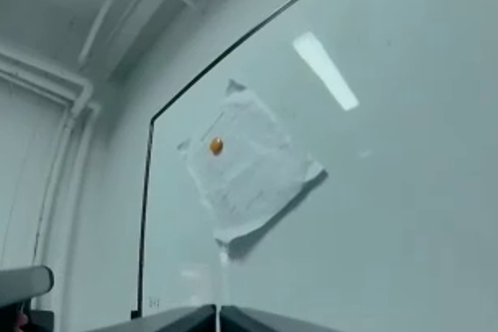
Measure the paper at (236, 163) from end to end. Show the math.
Real size ≈ 20.1 cm
Endpoints: (201, 197), (280, 124)
Size in pixels = √((280 − 201)² + (197 − 124)²) = 108 px
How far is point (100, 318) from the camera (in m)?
1.462
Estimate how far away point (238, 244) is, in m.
0.388
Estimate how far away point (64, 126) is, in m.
2.071
